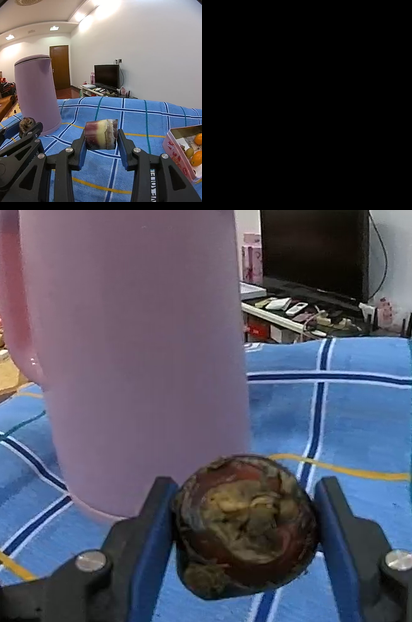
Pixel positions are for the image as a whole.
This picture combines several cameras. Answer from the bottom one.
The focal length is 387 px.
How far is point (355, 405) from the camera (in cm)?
29.1
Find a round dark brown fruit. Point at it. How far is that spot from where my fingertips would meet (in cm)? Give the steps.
Where the fingertips would meet: at (244, 491), depth ≈ 13.1 cm
Round dark brown fruit: at (244, 527), depth ≈ 9.6 cm
Forward = object depth − fingertip depth = 9.6 − 13.1 = -3.5 cm
Right of the fingertips ≈ 0.0 cm
Down from the fingertips ≈ 0.1 cm
Straight-line distance = √(forward² + right² + down²) = √((-3.5)² + 0.0² + 0.1²) = 3.5 cm
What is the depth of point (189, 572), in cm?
9.9
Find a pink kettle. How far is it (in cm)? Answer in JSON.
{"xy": [131, 312], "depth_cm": 17.2}
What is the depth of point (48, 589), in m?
0.06
